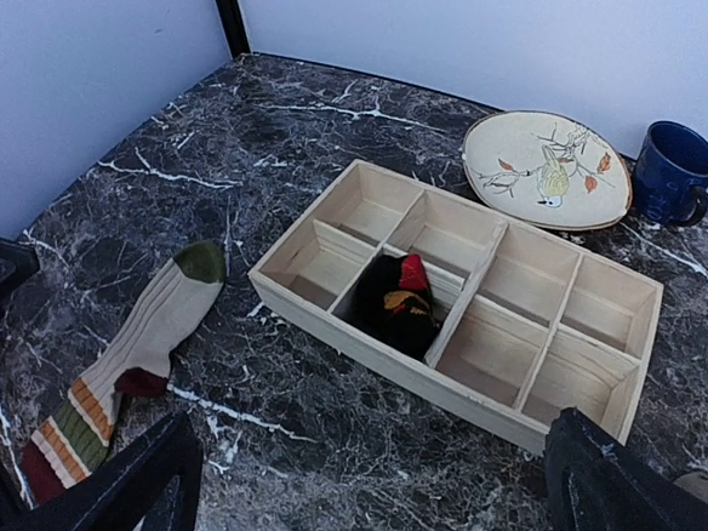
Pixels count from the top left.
Input: Estimate how far the sock at (67,449) sits to the left or right of the gripper tips.
[1] 278 mm to the right
[2] 278 mm to the left
Output: [2]
Input: How big a vertical shift, in the gripper frame, aims the gripper at the sock at (67,449)?
[1] 200 mm down
[2] 200 mm up
Output: [1]
Input: What is the depth value of the sock at (67,449)?
[1] 279 mm
[2] 557 mm
[3] 2219 mm
[4] 1112 mm
Output: [1]
